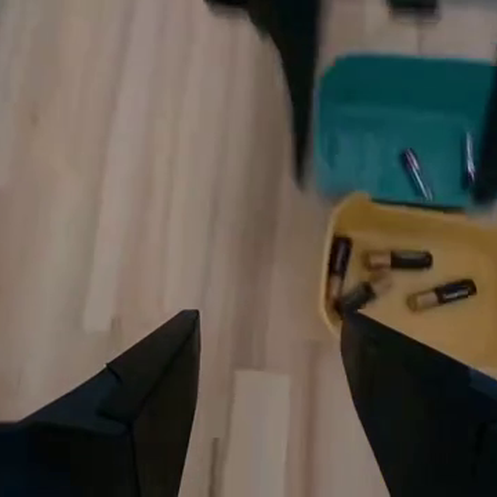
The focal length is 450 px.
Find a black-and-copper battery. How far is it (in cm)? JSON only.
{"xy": [456, 290], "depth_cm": 33.4}
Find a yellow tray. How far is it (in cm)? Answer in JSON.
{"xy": [496, 330], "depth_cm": 32.2}
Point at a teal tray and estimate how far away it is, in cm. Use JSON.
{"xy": [398, 102], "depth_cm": 36.4}
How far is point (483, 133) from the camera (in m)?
0.187
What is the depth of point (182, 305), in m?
0.338
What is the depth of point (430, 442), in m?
0.068
